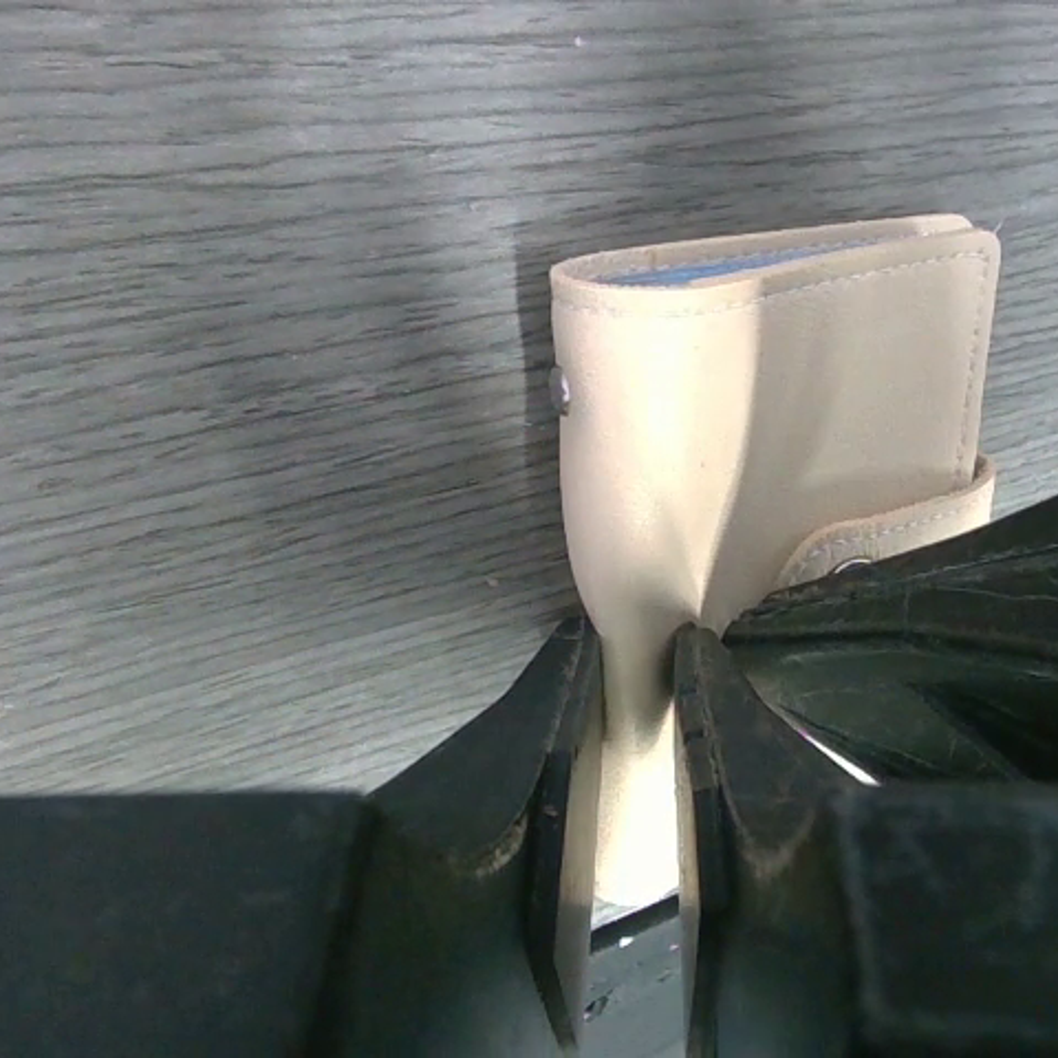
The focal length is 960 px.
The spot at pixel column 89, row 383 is zero centimetres above the floor.
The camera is twelve centimetres above the floor.
